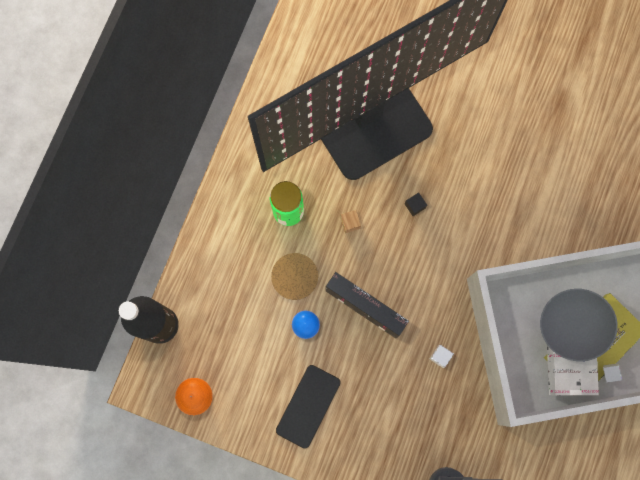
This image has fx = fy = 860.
Q1. How far does the camera sit from the point at (624, 248)?
A1. Around 1.66 m.

Q2. camera to the point at (349, 222) distance pls
A2. Around 1.76 m.

Q3. How far away from the viewer does the box seen at (366, 305) sit?
A3. Around 1.68 m.

Q4. distance from camera to the jar seen at (287, 203)?
A4. Around 1.66 m.

Q5. Which of the phone seen at (308, 406) and the point at (263, 473) is the camera farther from?
A5. The point at (263, 473).

Q6. At what distance from the camera does the block seen at (350, 221) appear?
A6. Around 1.76 m.

